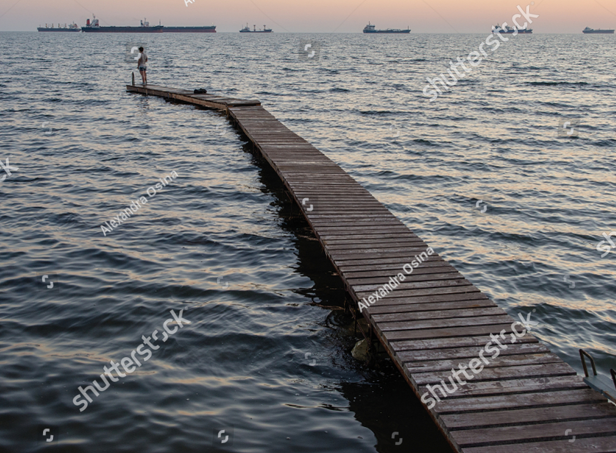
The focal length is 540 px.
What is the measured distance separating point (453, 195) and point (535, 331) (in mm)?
7510

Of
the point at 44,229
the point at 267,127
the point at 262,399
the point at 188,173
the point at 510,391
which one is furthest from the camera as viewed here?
the point at 267,127

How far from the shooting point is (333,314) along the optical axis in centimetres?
879

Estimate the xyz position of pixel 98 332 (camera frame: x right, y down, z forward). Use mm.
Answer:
(-3111, 1574, 7955)

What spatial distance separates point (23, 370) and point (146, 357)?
1549 millimetres

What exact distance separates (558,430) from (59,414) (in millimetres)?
5368

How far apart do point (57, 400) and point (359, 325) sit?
4.23m

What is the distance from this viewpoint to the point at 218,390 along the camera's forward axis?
677 centimetres

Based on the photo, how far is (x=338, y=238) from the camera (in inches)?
385

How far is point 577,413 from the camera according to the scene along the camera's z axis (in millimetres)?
5222

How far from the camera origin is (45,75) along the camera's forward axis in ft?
160

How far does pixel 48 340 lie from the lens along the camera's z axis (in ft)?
25.2

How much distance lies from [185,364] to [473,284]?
186 inches

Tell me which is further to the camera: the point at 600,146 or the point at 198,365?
the point at 600,146

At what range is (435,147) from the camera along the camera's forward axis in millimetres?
21849

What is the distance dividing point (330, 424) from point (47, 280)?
19.7ft

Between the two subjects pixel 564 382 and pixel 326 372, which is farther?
pixel 326 372

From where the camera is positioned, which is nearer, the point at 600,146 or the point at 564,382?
the point at 564,382

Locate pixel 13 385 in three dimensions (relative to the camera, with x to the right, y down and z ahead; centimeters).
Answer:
(-369, 198, 669)

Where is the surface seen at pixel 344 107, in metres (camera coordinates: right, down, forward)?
(2.21, -7.20, 32.66)

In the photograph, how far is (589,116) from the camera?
29.8 metres

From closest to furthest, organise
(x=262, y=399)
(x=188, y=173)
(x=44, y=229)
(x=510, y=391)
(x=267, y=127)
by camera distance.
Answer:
(x=510, y=391)
(x=262, y=399)
(x=44, y=229)
(x=188, y=173)
(x=267, y=127)

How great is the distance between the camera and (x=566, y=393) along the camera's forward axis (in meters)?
5.52
